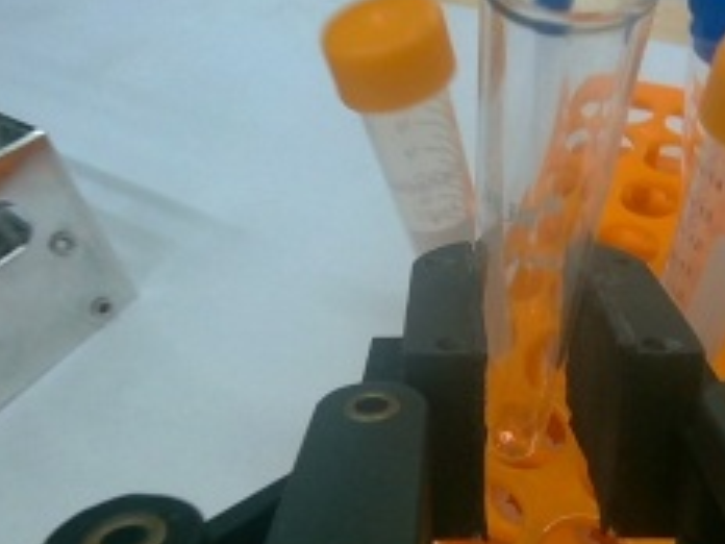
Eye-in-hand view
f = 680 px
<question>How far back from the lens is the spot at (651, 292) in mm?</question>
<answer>Roughly 84 millimetres</answer>
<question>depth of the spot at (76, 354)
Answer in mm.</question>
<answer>Roughly 260 millimetres</answer>
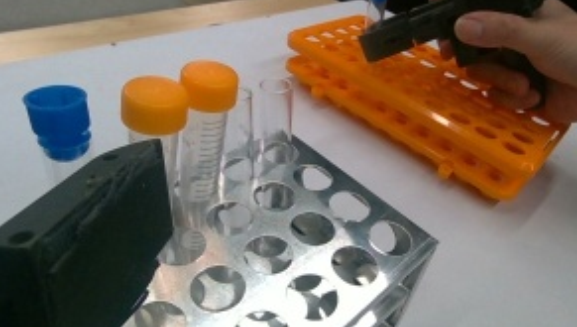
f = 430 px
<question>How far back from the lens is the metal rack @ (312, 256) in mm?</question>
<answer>Roughly 168 millimetres</answer>
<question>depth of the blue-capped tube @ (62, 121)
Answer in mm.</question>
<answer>Roughly 131 millimetres</answer>
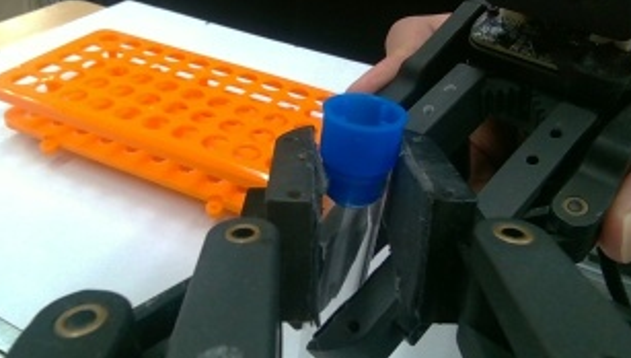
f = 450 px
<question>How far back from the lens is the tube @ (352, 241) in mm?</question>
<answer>Roughly 100 millimetres</answer>
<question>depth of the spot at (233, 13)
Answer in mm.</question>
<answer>Roughly 1240 millimetres</answer>
